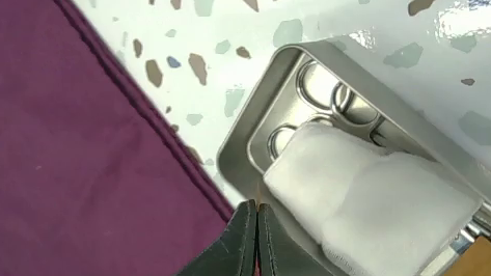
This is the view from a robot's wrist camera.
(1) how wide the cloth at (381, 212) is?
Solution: Approximately 8.6 cm.
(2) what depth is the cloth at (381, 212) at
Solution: Approximately 19.0 cm.
